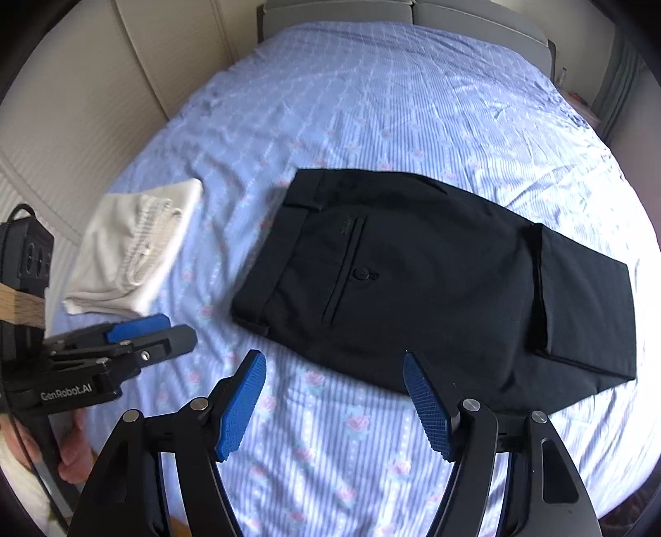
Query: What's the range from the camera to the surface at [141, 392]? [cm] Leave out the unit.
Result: 26.0
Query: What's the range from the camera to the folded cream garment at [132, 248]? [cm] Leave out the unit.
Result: 28.5
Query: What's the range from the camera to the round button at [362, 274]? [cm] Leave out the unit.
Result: 27.4
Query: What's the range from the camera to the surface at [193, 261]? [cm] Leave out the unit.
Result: 32.4
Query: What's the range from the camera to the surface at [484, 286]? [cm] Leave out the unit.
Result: 25.6
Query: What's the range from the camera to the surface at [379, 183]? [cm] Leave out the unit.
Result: 30.7
